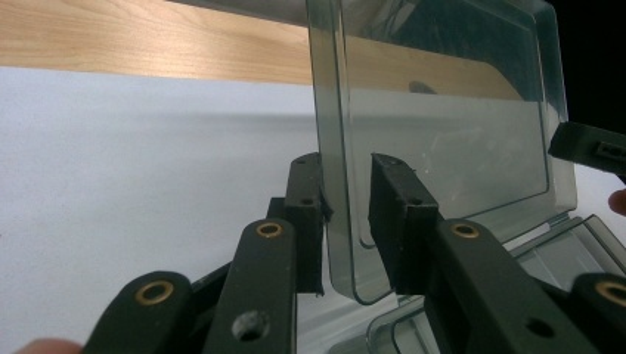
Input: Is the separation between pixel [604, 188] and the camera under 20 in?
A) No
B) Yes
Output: B
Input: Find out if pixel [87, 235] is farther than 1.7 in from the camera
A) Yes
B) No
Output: A
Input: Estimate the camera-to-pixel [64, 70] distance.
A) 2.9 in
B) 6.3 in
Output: B
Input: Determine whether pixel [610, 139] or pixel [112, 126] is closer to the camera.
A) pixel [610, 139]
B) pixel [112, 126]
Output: B
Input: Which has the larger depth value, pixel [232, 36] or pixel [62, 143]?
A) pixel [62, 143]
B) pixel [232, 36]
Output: B
